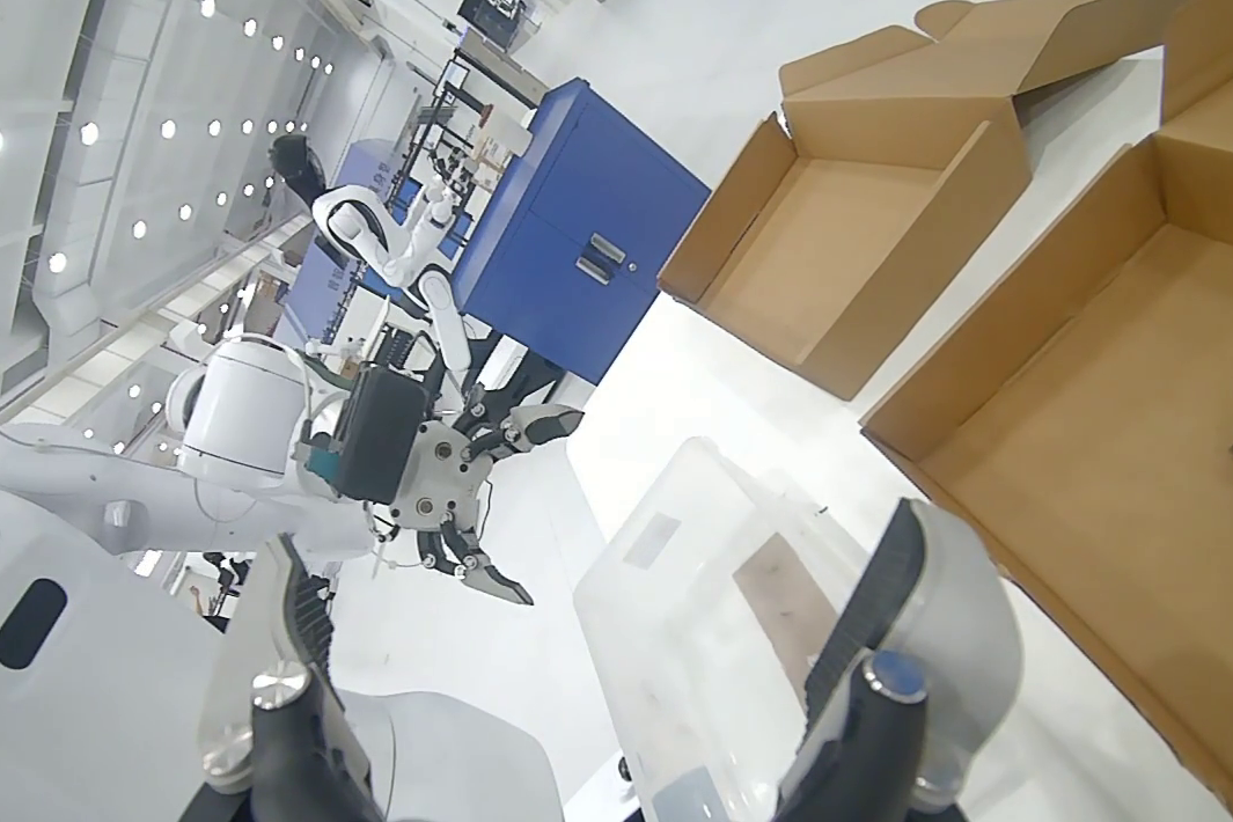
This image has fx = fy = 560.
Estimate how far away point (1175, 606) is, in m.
0.26
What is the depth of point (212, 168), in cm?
476.8
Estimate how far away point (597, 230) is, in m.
1.34
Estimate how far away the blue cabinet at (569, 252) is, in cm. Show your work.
Real size ≈ 56.1 cm
Opposite edges: (521, 343), (637, 128)
Size in the image = √((637 - 521)² + (343 - 128)²) = 244 px
Distance from the camera = focal length · real size / size in the image = 560 · 56.1 / 244 = 128.8 cm
